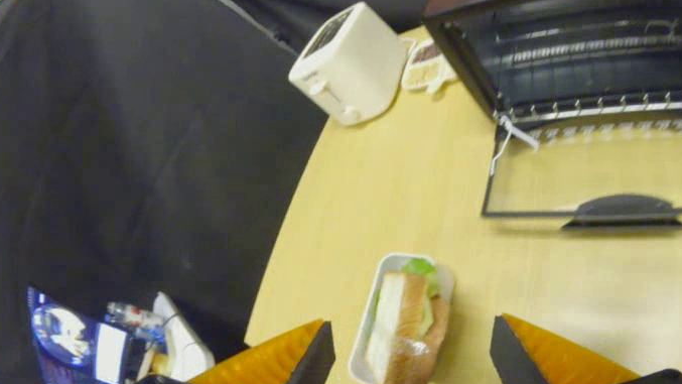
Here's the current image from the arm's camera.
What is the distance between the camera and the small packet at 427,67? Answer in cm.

around 50.9 cm

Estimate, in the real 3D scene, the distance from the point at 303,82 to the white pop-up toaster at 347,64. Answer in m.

around 0.077 m

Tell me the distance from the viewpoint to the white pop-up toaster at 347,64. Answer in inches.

around 17.5 in

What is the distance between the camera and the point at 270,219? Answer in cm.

around 109.9 cm

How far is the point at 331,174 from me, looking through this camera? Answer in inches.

around 22.7 in

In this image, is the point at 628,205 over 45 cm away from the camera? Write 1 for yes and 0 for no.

0

